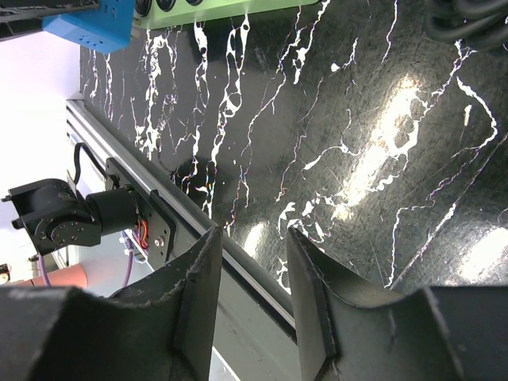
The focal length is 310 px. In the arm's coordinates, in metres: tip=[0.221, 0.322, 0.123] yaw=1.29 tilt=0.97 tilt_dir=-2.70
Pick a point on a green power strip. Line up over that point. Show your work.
Green power strip: pixel (184, 12)
Going straight down, the gripper lands at: (360, 198)
Gap right in the image ≈ -0.155 m
Gap up in the image ≈ 0.153 m
Image right, in the arm's axes = (cos(yaw), sin(yaw)) = (cos(1.29), sin(1.29)) = (0.277, 0.961)
Image up, in the arm's axes = (-sin(yaw), cos(yaw)) = (-0.961, 0.277)
Move = gap right × image right + gap up × image up = -0.155 × (0.277, 0.961) + 0.153 × (-0.961, 0.277) = (-0.190, -0.107) m
New position = tip + move = (0.221, 0.322) + (-0.190, -0.107) = (0.031, 0.215) m
Distance to move = √((-0.190)² + (-0.107)²) = 0.218 m
Lined up before moving (within 0.02 m)? 0.218 ≥ 0.02, so no
